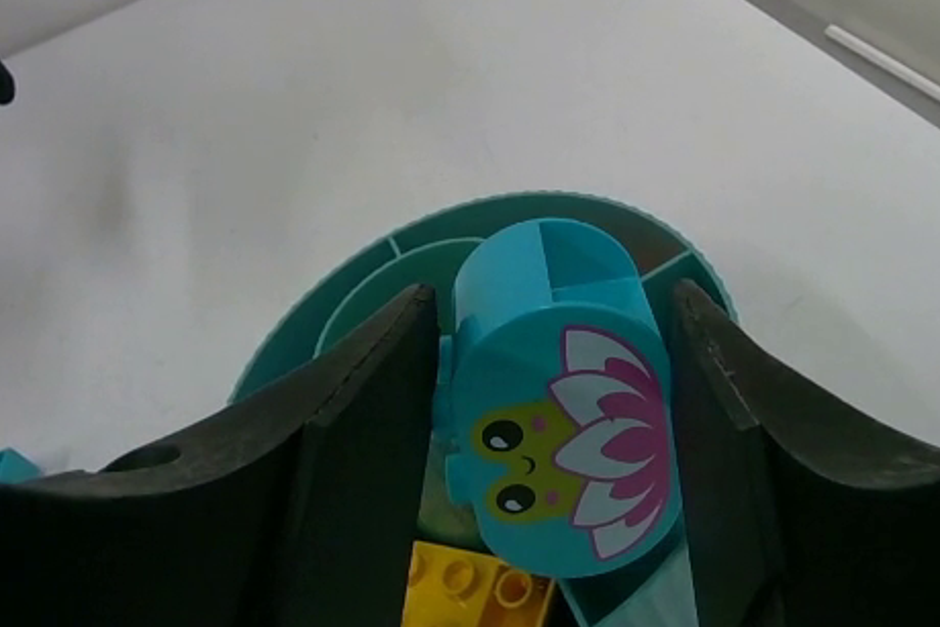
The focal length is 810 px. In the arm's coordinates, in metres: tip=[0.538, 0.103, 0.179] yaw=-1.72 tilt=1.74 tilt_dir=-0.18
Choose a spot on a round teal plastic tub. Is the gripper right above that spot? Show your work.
Round teal plastic tub: pixel (636, 619)
Spot straight below the gripper: (556, 300)
Error right in the picture ≈ 0.002 m
Error up in the picture ≈ -0.032 m
Picture right, in the arm's axes = (cos(yaw), sin(yaw)) = (cos(-1.72), sin(-1.72)) = (-0.149, -0.989)
Picture up, in the arm's axes = (-sin(yaw), cos(yaw)) = (0.989, -0.149)
Move = error right * picture right + error up * picture up = 0.002 * (-0.149, -0.989) + (-0.032) * (0.989, -0.149) = (-0.032, 0.003) m
New position = tip + move = (0.538, 0.103) + (-0.032, 0.003) = (0.506, 0.106) m
Length of the move = sqrt((-0.032)^2 + 0.003^2) = 0.032 m
Lined up (within 0.02 m)? 0.032 >= 0.02, so no
